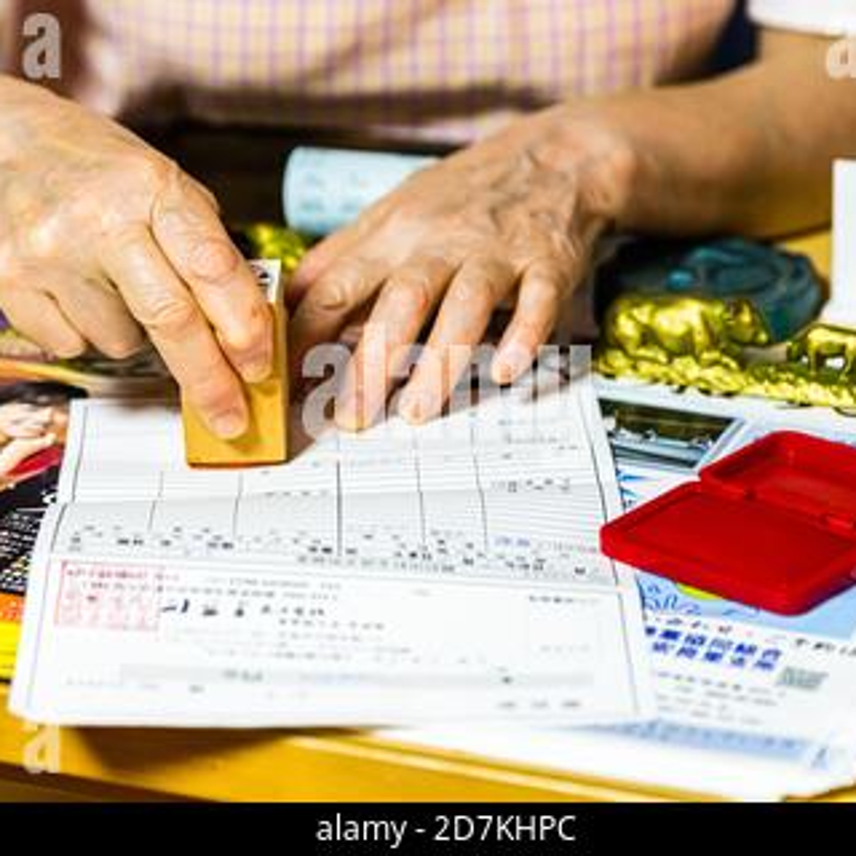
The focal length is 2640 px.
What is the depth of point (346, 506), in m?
0.90
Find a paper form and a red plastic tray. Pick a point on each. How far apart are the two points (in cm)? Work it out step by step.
Paper form: at (338, 576), depth ≈ 85.2 cm
Red plastic tray: at (785, 520), depth ≈ 87.8 cm
Difference across the image ≈ 14.9 cm
Depth difference = 87.8 - 85.2 = 2.6 cm
Total distance = √(difference across the image² + depth difference²) = √(14.9² + 2.6²) = 15.1 cm
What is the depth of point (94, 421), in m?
0.98
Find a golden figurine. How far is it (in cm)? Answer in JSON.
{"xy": [723, 359], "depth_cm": 100.9}
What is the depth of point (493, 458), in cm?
94.3
